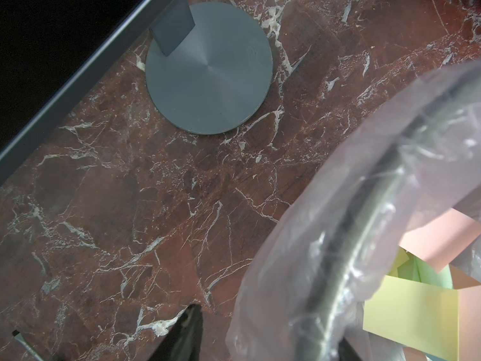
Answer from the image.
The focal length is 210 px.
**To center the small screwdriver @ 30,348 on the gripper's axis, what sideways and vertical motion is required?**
left: 0.332 metres; down: 0.253 metres

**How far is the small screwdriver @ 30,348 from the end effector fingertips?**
0.435 metres

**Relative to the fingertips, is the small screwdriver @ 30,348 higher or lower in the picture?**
lower

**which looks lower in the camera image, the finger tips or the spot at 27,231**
the finger tips

